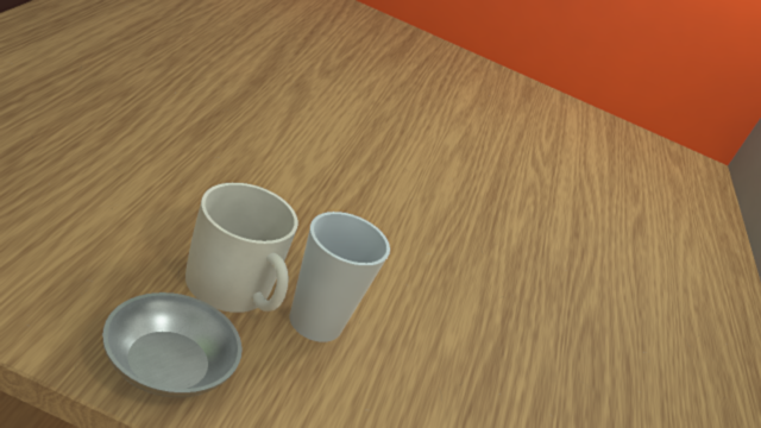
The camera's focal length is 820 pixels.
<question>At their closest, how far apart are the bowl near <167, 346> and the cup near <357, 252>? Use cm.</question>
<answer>7 centimetres.</answer>
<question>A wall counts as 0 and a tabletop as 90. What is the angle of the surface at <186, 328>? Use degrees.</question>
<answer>55 degrees.</answer>
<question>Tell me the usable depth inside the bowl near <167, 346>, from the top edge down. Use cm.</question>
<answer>2 centimetres.</answer>
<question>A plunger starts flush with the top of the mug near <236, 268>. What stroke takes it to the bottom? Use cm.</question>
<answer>8 centimetres.</answer>
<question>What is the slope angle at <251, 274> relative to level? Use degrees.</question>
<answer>88 degrees.</answer>
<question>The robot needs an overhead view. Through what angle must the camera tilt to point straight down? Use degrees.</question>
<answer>59 degrees.</answer>
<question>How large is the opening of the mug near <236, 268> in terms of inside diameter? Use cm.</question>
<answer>8 centimetres.</answer>
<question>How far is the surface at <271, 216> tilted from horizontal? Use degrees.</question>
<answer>89 degrees.</answer>
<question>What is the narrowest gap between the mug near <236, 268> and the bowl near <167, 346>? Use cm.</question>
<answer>3 centimetres.</answer>
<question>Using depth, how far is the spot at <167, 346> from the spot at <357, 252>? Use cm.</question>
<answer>19 centimetres.</answer>
